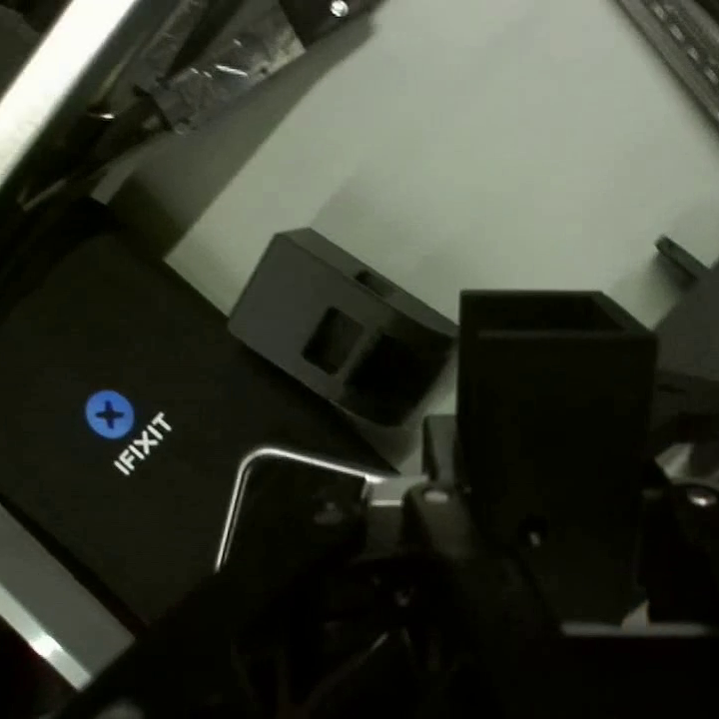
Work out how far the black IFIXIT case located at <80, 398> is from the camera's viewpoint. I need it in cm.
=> 31.3 cm
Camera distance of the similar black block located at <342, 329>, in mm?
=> 283 mm
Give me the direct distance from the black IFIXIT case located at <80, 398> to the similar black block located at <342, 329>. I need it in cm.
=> 12.1 cm
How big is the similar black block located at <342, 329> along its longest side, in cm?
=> 8.3 cm
